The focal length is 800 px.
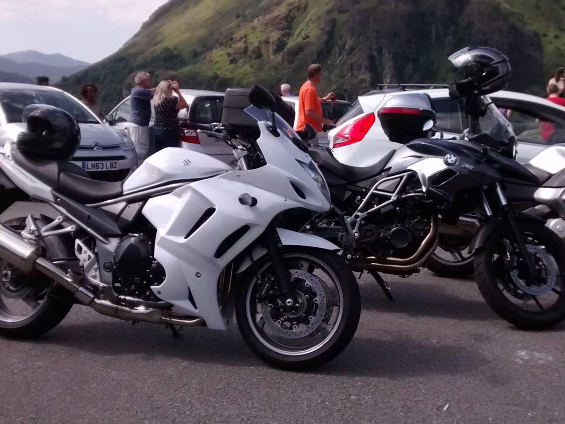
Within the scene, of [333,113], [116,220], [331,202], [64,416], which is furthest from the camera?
[333,113]

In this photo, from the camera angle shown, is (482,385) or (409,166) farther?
(409,166)

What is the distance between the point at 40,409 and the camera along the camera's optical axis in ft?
13.5

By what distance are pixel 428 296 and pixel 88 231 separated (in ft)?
9.55

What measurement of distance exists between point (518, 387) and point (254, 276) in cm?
158

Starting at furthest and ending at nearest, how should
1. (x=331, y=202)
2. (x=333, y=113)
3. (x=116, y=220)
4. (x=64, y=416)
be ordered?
(x=333, y=113) > (x=331, y=202) > (x=116, y=220) > (x=64, y=416)

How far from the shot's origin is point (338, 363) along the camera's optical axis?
4.74m

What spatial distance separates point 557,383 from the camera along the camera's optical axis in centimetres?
442

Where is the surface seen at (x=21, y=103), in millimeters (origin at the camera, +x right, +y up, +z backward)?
(-3890, 1618, -12085)

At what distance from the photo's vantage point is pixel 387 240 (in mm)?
5719

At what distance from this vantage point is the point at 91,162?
1114 centimetres

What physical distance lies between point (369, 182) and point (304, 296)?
1794mm

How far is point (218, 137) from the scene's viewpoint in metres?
4.58

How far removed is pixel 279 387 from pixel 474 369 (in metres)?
1.18

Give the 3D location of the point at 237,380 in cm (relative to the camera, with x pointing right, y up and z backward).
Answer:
(-25, -93, -447)

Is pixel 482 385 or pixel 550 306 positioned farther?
pixel 550 306

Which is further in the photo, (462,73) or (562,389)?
(462,73)

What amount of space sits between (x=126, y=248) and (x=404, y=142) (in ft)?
8.70

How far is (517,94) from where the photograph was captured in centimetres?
827

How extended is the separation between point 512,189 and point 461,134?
65cm

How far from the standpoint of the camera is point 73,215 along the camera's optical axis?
4.87 meters

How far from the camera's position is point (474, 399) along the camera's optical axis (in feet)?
13.8

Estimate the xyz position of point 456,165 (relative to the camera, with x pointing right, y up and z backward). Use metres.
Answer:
(1.20, 0.32, -5.50)
